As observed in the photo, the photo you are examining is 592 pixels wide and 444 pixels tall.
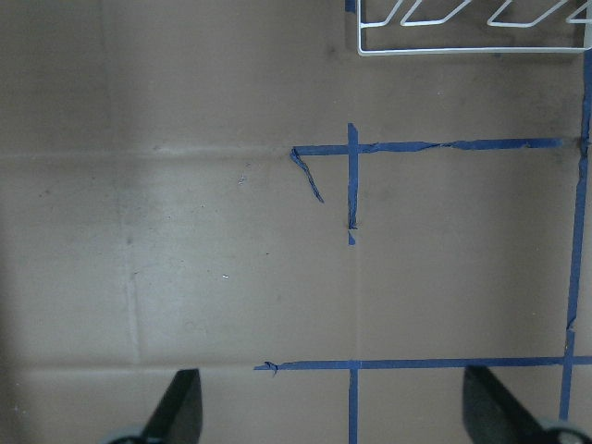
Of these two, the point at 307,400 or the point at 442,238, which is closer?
the point at 442,238

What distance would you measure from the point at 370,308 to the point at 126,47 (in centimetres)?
37.7

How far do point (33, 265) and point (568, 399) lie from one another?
62.3 centimetres

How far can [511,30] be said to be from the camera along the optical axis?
428mm

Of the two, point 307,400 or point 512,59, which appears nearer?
point 512,59

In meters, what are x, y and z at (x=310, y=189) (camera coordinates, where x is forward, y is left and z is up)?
(0.459, -0.013, 0.035)

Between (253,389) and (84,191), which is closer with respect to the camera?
(84,191)

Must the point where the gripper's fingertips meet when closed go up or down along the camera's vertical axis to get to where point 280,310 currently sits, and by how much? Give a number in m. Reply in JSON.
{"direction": "down", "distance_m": 0.041}

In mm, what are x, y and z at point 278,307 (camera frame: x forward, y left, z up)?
(480, 21, -95)

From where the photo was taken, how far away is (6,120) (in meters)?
0.454

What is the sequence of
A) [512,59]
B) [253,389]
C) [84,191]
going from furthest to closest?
[253,389] → [84,191] → [512,59]

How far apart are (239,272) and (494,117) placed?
0.315 metres

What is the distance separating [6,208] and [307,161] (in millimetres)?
333

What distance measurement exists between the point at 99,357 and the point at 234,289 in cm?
17.8

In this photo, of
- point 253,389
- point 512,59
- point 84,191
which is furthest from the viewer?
point 253,389

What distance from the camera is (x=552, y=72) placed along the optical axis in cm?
43.5

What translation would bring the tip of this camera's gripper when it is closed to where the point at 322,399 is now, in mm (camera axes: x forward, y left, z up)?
(335, -16, -146)

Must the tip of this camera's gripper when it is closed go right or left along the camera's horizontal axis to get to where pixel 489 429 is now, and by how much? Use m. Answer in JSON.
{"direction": "right", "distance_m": 0.044}

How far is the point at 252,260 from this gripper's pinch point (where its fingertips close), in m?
0.319

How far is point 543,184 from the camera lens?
1.484 feet

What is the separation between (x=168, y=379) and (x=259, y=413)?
0.112m

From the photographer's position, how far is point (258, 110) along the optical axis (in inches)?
17.60

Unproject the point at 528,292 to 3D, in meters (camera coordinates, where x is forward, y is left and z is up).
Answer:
(0.471, -0.253, -0.077)

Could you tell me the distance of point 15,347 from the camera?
49.5 centimetres

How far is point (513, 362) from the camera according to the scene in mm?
483

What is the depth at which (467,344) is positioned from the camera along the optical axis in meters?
0.481

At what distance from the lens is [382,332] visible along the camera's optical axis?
1.580 feet
